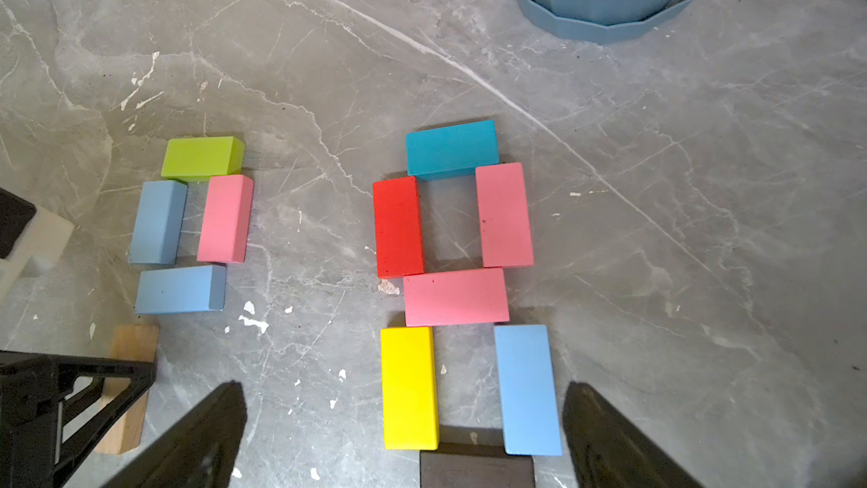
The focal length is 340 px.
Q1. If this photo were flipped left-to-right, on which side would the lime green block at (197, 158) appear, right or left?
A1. right

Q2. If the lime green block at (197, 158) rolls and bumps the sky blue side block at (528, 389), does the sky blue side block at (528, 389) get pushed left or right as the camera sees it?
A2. right

